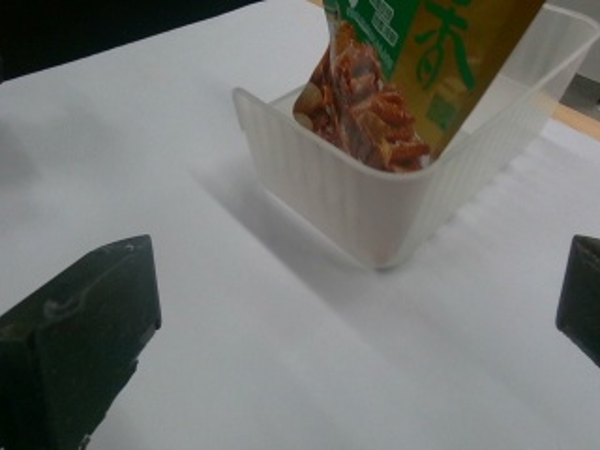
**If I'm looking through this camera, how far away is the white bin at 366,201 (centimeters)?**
Approx. 20.1 cm.

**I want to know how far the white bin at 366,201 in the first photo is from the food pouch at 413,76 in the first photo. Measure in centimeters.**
Approx. 6.5 cm.

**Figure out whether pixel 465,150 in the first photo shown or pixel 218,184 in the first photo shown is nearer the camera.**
Pixel 465,150 in the first photo shown.

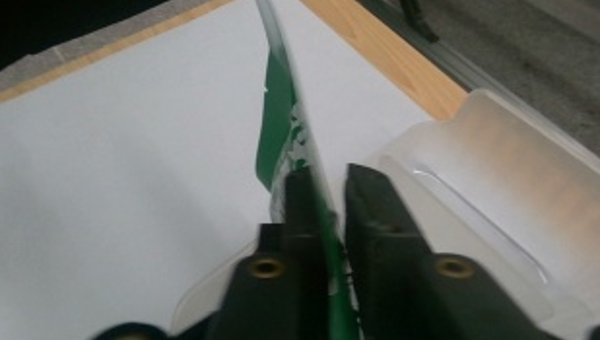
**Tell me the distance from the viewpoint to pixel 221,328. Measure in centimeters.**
Approx. 5.7 cm.

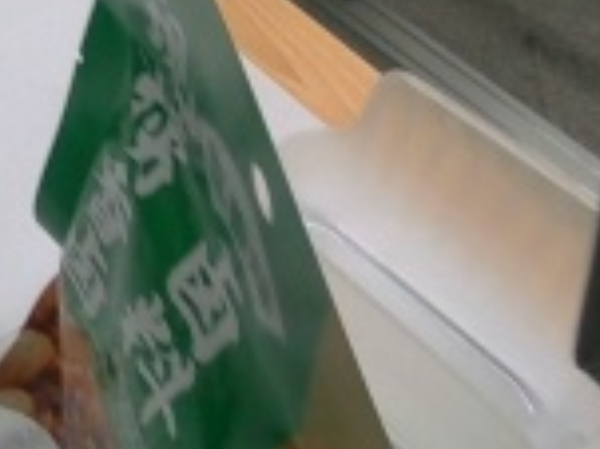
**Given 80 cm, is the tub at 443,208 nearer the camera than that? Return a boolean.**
True

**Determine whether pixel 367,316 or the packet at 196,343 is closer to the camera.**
The packet at 196,343.

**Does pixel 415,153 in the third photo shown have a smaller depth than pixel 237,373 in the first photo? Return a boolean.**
False

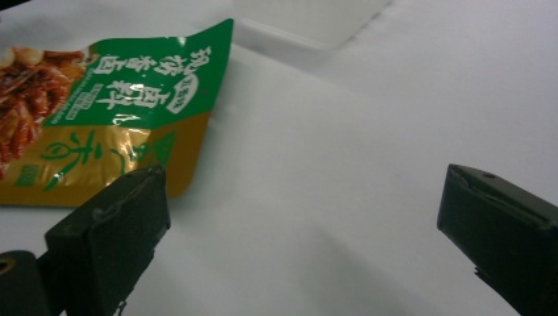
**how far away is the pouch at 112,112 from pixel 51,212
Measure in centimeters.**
Approx. 7.5 cm.

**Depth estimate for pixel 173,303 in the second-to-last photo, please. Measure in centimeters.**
Approx. 16.4 cm.

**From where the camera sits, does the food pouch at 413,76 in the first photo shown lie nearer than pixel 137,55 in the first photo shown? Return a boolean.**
True

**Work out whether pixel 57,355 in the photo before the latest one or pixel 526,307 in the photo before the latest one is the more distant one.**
Pixel 526,307 in the photo before the latest one.

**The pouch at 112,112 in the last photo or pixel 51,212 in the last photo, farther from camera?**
The pouch at 112,112 in the last photo.

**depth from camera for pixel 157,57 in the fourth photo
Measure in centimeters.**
Approx. 23.8 cm.

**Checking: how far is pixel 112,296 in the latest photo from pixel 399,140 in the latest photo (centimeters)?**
Approx. 17.3 cm.

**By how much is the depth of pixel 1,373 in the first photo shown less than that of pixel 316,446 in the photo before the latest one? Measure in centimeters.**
7.2 cm.

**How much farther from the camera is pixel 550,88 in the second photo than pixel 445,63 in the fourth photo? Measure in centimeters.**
103.8 cm.

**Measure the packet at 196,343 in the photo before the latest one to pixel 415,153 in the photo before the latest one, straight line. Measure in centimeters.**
Approx. 19.6 cm.

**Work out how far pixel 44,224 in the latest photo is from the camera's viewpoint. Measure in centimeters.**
Approx. 17.0 cm.

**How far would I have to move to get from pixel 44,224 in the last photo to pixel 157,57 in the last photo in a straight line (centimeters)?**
Approx. 14.7 cm.

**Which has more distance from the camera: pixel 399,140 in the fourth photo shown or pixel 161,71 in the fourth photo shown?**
Pixel 161,71 in the fourth photo shown.

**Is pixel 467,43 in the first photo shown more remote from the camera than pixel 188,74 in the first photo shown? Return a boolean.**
False

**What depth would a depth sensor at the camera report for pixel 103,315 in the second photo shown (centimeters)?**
Approx. 28.3 cm.

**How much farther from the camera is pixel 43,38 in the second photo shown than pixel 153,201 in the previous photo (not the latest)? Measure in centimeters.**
98.7 cm.

